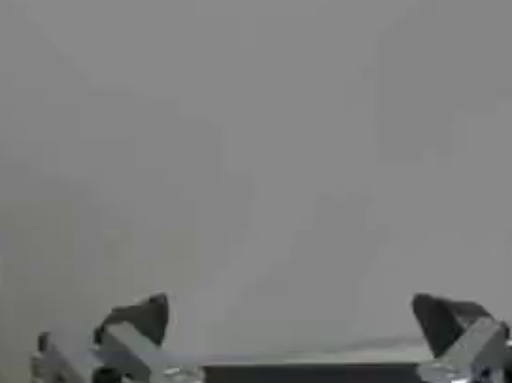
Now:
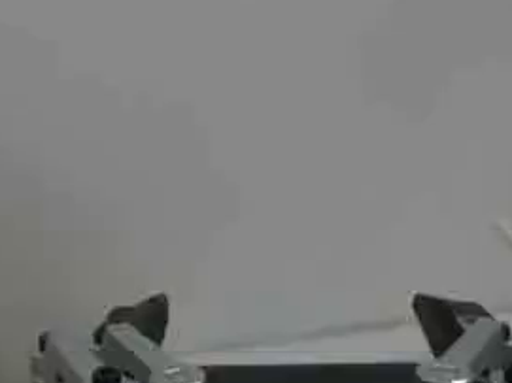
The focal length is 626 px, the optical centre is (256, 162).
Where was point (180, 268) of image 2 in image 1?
[191, 274]
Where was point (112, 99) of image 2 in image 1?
[130, 101]
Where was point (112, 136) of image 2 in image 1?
[128, 139]
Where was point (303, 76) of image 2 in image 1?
[322, 85]
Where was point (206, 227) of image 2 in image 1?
[219, 233]
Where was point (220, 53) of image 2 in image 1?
[240, 59]
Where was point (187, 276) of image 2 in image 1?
[198, 282]
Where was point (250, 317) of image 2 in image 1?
[259, 326]
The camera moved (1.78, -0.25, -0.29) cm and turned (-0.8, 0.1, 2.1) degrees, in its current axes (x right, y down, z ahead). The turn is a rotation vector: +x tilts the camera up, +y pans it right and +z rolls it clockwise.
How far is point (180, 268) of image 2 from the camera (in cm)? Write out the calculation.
Match in image 1: (191, 274)
Lens distortion: small
Corrected for the turn = (191, 274) rotated by (0.8, -0.1, -2.1) degrees = (194, 267)
Disparity in x = 194 - 180 = 14 px
Pixels from centre = 194 - 256 = -62 px
Depth = (focal length * move right - pixels from centre * move ahead) / disparity = (626 * 1.78 - (-62) * (-0.29)) / 14 = (1114.28 - 17.98) / 14 = 1096.3 / 14 = 78.3 cm
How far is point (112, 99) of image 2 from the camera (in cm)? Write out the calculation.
Match in image 1: (130, 101)
Lens distortion: small
Corrected for the turn = (130, 101) rotated by (0.8, -0.1, -2.1) degrees = (126, 97)
Disparity in x = 126 - 112 = 14 px
Pixels from centre = 126 - 256 = -130 px
Depth = (focal length * move right - pixels from centre * move ahead) / disparity = (626 * 1.78 - (-130) * (-0.29)) / 14 = (1114.28 - 37.7) / 14 = 1076.58 / 14 = 76.9 cm
